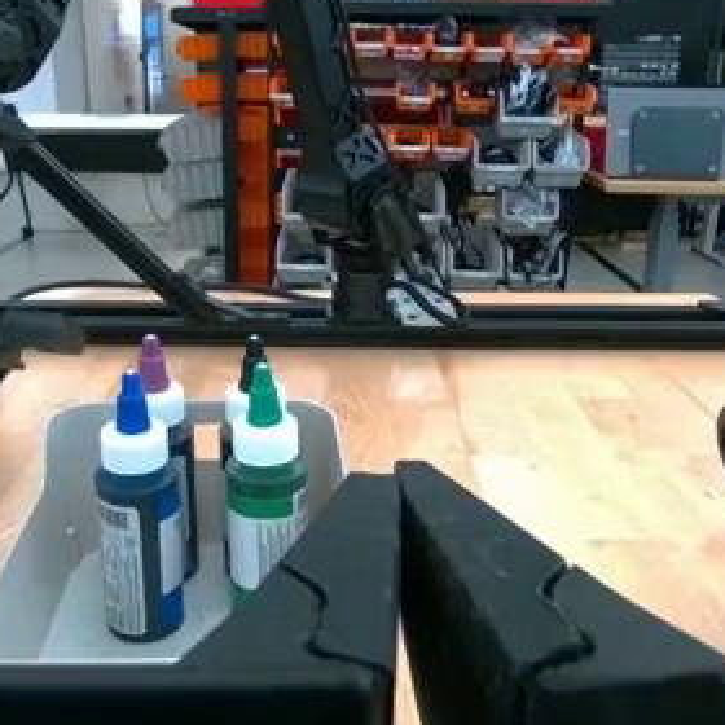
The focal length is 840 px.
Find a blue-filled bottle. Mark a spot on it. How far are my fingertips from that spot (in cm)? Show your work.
Where the fingertips would meet: pixel (393, 491), depth ≈ 10.9 cm
Blue-filled bottle: pixel (138, 490), depth ≈ 34.0 cm
Forward = object depth − fingertip depth = 34.0 − 10.9 = 23.1 cm
Right of the fingertips ≈ -8.1 cm
Down from the fingertips ≈ 3.9 cm
Straight-line distance = √(forward² + right² + down²) = √(23.1² + (-8.1)² + 3.9²) = 24.8 cm
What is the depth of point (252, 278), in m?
2.647
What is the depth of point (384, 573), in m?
0.074
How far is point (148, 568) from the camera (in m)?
0.351
